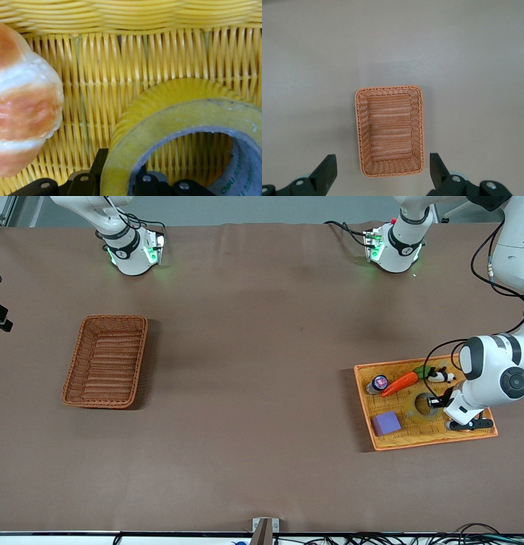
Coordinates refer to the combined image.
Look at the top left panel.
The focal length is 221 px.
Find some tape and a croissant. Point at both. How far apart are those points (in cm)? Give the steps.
Tape: at (195, 115), depth ~ 10.6 cm
Croissant: at (5, 97), depth ~ 10.9 cm
Offset in the image plane ~ 9.5 cm
Depth offset = 10.9 - 10.6 = 0.3 cm
Straight-line distance = sqrt(offset in the image plane**2 + depth offset**2) = sqrt(9.5**2 + 0.3**2) = 9.5 cm
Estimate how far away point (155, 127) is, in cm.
10.9
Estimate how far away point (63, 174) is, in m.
0.171
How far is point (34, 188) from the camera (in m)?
0.108
